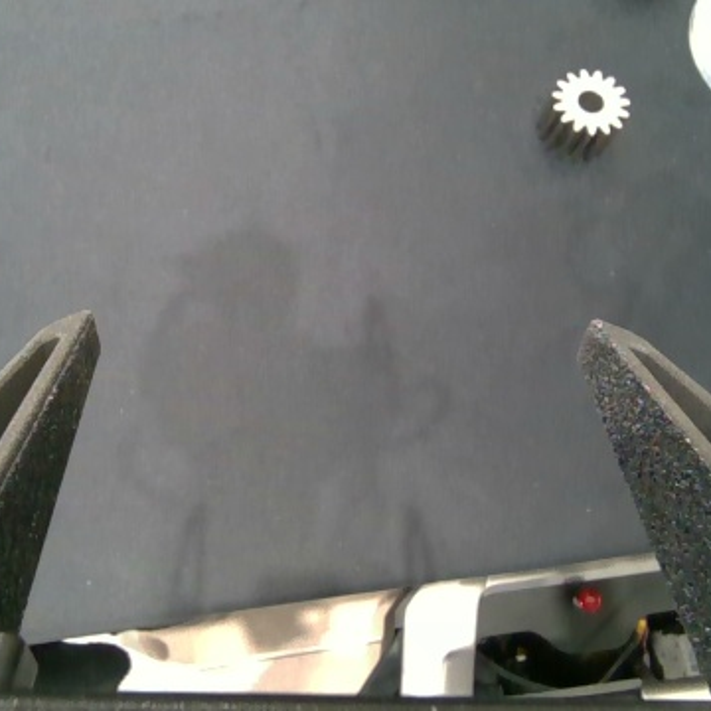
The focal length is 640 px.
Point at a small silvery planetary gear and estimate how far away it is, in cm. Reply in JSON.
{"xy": [587, 111], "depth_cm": 35.1}
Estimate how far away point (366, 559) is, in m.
0.312
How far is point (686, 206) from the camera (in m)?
0.363
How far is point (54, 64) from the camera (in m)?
0.390
